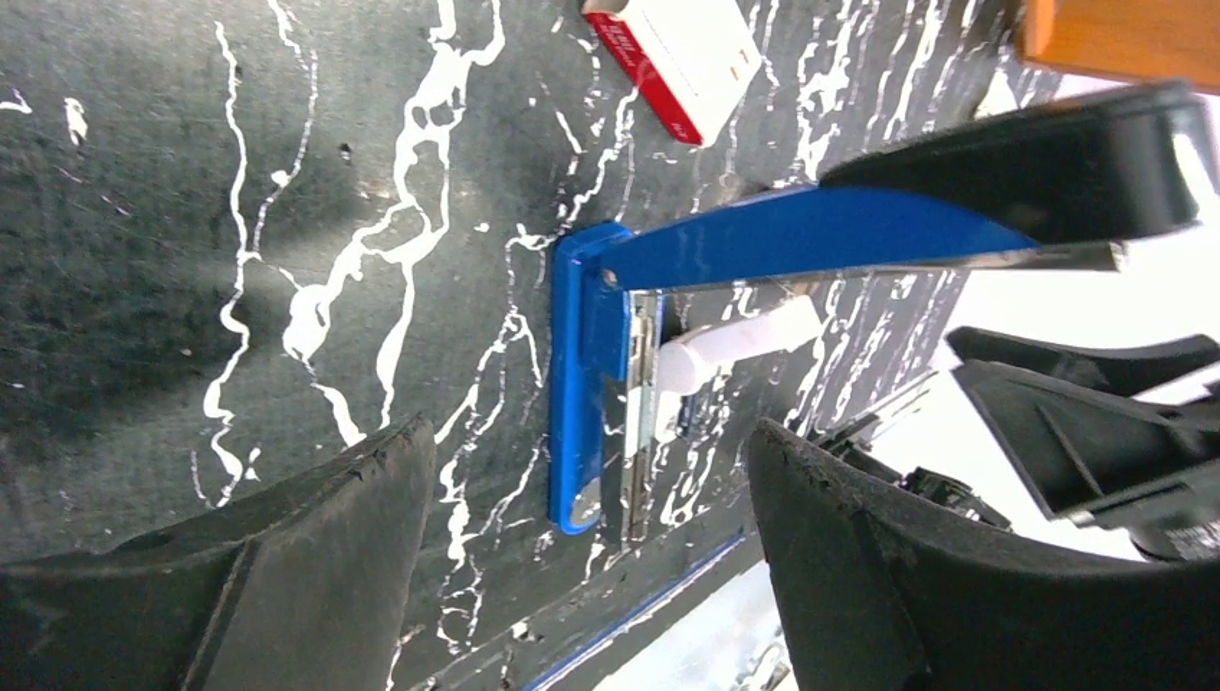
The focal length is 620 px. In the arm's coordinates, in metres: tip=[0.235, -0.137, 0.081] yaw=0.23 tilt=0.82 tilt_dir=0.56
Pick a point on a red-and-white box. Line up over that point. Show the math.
Red-and-white box: at (679, 42)
Where the gripper would land: (428, 313)
Offset right in the image: about 0.091 m
Offset up in the image: about 0.066 m
Image right, in the arm's axes = (cos(yaw), sin(yaw)) = (cos(0.23), sin(0.23)) = (0.974, 0.228)
Image up, in the arm's axes = (-sin(yaw), cos(yaw)) = (-0.228, 0.974)
Move = offset right * image right + offset up * image up = 0.091 * (0.974, 0.228) + 0.066 * (-0.228, 0.974) = (0.074, 0.085) m
Target = tip + move = (0.235, -0.137) + (0.074, 0.085) = (0.309, -0.052) m
Length of the move = sqrt(0.074^2 + 0.085^2) = 0.113 m
Lined up before the move (within 0.02 m)? 0.113 >= 0.02, so no
